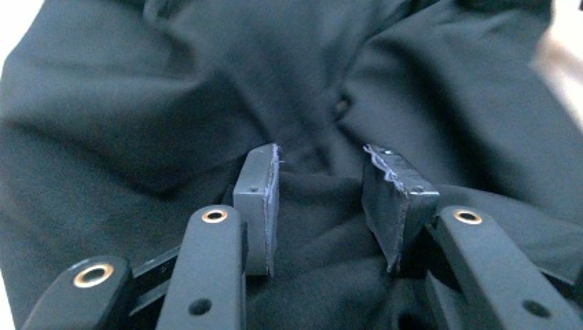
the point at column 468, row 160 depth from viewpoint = 176 mm
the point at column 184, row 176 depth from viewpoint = 122 mm
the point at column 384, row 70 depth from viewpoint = 186 mm
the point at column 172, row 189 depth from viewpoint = 121 mm
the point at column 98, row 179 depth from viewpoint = 109 mm
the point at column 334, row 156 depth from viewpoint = 156 mm
